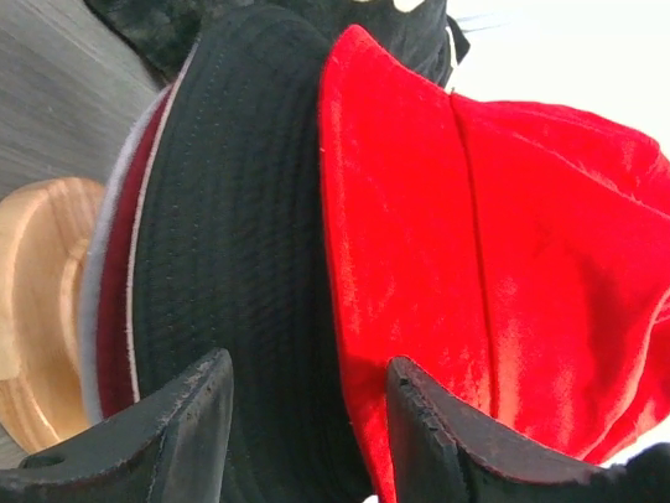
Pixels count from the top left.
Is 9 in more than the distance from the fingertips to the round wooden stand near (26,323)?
Yes
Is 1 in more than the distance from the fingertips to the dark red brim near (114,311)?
No
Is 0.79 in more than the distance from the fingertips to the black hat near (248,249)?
No
